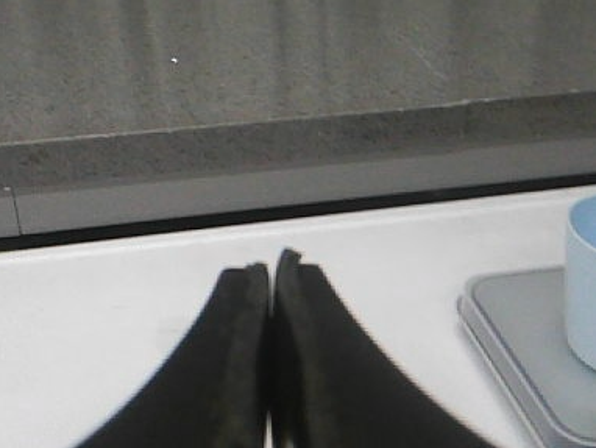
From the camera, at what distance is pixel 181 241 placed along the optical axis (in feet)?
2.084

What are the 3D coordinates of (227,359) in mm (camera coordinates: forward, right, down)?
(91, -8, 16)

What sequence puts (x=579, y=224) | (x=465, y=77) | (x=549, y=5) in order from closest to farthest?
(x=579, y=224), (x=465, y=77), (x=549, y=5)

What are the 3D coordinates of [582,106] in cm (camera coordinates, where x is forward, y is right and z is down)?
(66.0, 24.3, -10.1)

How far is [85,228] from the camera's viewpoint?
636mm

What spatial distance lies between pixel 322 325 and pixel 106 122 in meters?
0.540

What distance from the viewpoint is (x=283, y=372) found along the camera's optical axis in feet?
0.351

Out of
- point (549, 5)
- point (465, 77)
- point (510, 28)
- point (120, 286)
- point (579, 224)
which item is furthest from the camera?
point (549, 5)

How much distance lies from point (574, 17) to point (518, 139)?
24.4 cm

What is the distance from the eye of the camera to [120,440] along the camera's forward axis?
73 millimetres

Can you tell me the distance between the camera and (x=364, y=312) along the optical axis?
1.830 ft

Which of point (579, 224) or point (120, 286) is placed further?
point (120, 286)

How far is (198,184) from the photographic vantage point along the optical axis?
25.00 inches

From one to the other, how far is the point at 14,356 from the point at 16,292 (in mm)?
72

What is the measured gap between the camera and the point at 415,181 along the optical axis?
2.228 feet

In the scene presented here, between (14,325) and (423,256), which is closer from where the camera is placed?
(14,325)

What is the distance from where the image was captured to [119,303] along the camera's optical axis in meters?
0.565

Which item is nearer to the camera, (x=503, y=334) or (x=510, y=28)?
(x=503, y=334)

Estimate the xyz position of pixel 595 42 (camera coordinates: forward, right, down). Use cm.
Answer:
(75.6, 29.3, -17.9)

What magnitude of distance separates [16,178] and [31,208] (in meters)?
0.034

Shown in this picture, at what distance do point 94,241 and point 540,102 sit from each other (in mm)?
396

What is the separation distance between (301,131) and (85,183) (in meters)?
0.180

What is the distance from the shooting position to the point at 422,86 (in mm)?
665
